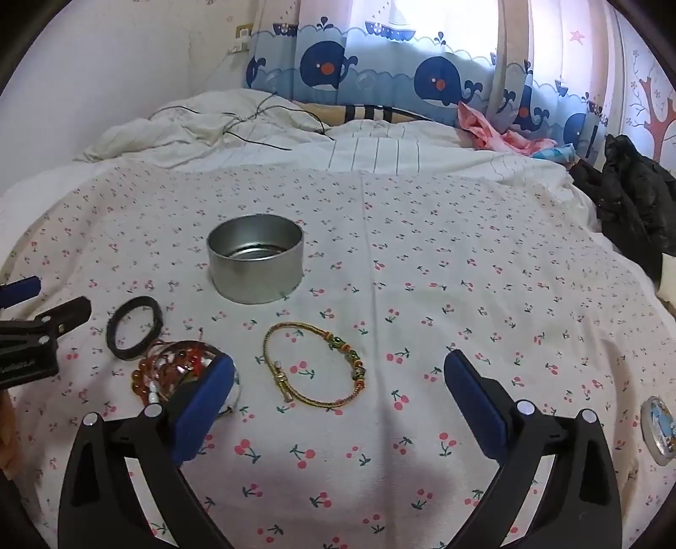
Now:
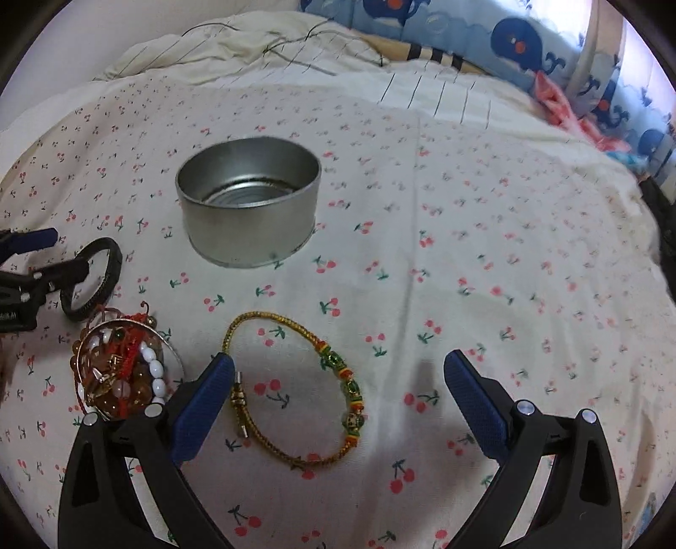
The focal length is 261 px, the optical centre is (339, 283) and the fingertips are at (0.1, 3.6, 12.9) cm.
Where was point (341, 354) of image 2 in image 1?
[341, 337]
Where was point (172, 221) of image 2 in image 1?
[198, 280]
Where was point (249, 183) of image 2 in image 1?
[251, 249]
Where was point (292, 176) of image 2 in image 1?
[283, 240]
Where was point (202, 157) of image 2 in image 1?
[218, 231]
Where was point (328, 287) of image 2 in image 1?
[322, 303]
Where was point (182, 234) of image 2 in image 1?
[210, 288]
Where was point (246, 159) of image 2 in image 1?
[247, 232]
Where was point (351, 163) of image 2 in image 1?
[317, 225]
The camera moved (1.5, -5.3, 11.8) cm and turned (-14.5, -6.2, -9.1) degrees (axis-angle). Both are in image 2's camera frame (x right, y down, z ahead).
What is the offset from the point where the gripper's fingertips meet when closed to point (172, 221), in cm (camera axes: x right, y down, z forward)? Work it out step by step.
Match in image 1: (198, 280)
Lens distortion: too large to triangulate
Depth: about 17.4 cm
Right of the camera: about -13.4 cm
Down from the camera: about -5.0 cm
From the fingertips = (right, down, depth) - fingertips = (-13.4, -5.0, 17.4) - (0.1, 3.6, 12.9) = (-13.5, -8.6, 4.5) cm
Between the fingers? no
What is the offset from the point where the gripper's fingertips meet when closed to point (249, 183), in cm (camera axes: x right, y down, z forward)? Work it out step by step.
Match in image 1: (251, 249)
Lens distortion: too large to triangulate
Depth: about 19.7 cm
Right of the camera: about -7.5 cm
Down from the camera: about -8.4 cm
From the fingertips = (right, down, depth) - fingertips = (-7.5, -8.4, 19.7) - (0.1, 3.6, 12.9) = (-7.6, -12.0, 6.8) cm
Between the fingers? no
